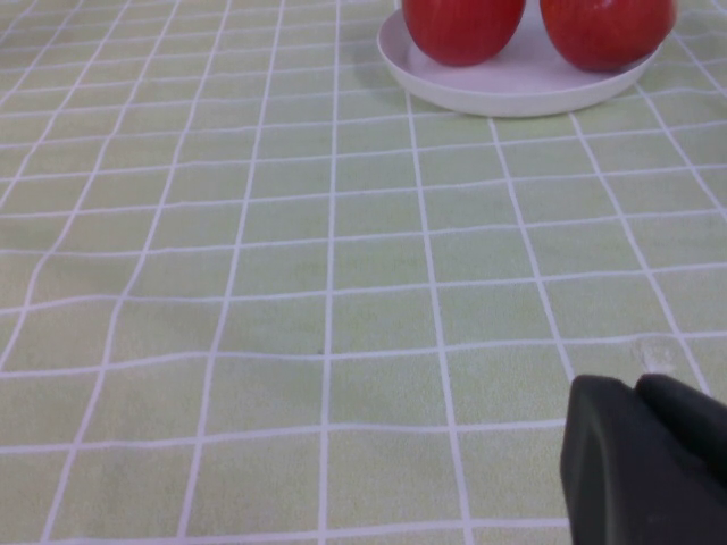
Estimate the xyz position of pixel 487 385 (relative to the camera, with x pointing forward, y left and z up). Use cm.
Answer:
(29.2, -5.5, -4.4)

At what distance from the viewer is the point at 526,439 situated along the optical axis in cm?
27.0

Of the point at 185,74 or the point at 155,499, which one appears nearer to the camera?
the point at 155,499

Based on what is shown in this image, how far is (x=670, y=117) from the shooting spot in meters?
0.43

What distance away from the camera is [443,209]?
390 mm

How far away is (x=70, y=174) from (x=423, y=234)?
0.830ft

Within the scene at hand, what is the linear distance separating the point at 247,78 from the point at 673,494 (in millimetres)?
532

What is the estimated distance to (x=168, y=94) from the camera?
1.793 feet

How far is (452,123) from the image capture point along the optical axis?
1.510 ft

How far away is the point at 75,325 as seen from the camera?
351mm

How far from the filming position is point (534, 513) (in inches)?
9.73

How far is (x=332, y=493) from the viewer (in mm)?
263

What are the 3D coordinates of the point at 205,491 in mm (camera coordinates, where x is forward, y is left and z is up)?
(270, 60, -82)

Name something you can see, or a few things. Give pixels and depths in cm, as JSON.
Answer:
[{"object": "green checked cloth", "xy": [283, 284], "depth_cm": 35.7}]

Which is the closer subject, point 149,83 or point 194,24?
point 149,83

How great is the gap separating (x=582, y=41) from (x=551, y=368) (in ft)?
0.80

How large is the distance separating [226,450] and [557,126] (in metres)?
0.29

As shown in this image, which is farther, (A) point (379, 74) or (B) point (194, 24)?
(B) point (194, 24)
